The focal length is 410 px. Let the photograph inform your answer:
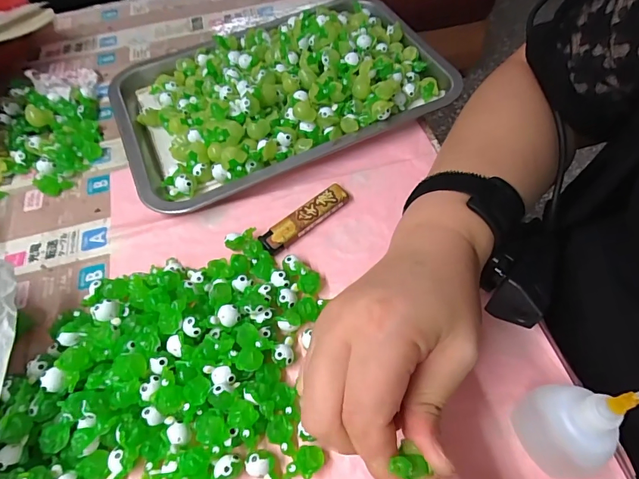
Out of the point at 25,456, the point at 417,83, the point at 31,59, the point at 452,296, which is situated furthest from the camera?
the point at 31,59

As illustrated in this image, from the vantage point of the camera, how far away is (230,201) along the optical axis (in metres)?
0.350

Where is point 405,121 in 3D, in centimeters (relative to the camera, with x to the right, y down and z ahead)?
(7.8, -10.8, 36.4)

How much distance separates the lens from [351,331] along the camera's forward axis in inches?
7.00

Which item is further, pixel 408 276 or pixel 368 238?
pixel 368 238

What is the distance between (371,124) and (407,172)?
0.055 m

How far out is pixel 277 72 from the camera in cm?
38.9

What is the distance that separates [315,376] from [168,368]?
12.4 centimetres

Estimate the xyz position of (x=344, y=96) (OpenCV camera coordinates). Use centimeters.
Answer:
(2.4, -13.1, 37.1)

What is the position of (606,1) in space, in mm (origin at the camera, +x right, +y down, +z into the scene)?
(180, -149, 241)

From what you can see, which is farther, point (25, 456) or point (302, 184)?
point (302, 184)

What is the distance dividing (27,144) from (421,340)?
0.399 metres

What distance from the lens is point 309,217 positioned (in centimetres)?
32.7

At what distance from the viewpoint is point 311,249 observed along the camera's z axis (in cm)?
32.4

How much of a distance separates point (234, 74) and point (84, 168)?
0.163 meters

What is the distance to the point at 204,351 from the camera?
0.863 feet

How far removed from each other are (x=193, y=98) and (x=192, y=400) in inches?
11.20

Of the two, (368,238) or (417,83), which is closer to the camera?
(368,238)

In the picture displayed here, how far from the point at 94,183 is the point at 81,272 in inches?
3.57

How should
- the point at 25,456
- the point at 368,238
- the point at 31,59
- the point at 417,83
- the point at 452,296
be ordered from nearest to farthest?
1. the point at 452,296
2. the point at 25,456
3. the point at 368,238
4. the point at 417,83
5. the point at 31,59

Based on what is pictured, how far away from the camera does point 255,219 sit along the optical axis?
34.5 cm

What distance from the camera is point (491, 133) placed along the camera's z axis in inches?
11.54

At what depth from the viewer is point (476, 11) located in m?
1.083
